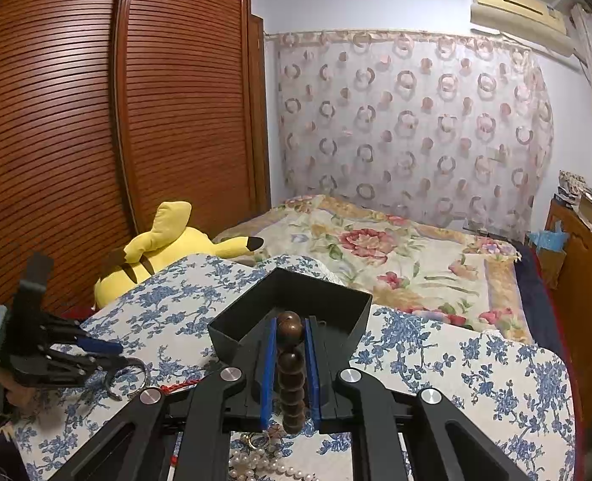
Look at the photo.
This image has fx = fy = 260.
Less than 20 inches between the lens and the black box near (x=334, y=309)? Reply YES or NO.

YES

is pixel (x=241, y=178) further away than 30 inches from cam
Reply YES or NO.

YES

What's the depth of pixel (x=278, y=176) in this frame?

approx. 95.2 inches

Please tell me whether pixel (x=178, y=197) or pixel (x=335, y=46) is farther from the camera.

pixel (x=335, y=46)

For this image, determine the depth of pixel (x=341, y=425).

approx. 2.4 inches

Distance from pixel (x=178, y=197) to pixel (x=464, y=316)?

approx. 44.7 inches

Need the farther of pixel (x=464, y=316) and pixel (x=438, y=233) from the camera.

pixel (x=438, y=233)

